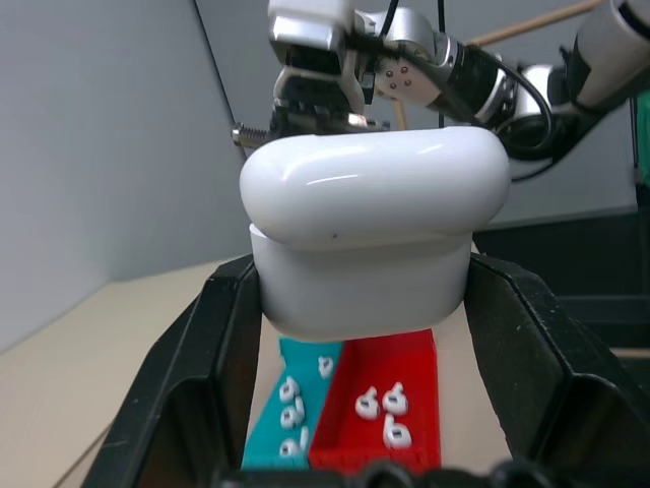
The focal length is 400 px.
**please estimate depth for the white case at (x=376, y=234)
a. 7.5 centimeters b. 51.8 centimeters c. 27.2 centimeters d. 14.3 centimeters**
a.

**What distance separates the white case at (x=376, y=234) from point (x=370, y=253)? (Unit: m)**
0.009 meters

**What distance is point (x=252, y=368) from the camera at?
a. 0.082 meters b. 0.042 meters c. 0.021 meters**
a.

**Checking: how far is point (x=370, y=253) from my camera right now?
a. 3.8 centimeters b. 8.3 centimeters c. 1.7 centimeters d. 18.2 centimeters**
b.

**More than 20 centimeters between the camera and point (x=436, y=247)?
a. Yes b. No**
b.

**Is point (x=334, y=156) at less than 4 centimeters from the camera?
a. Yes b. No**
b.

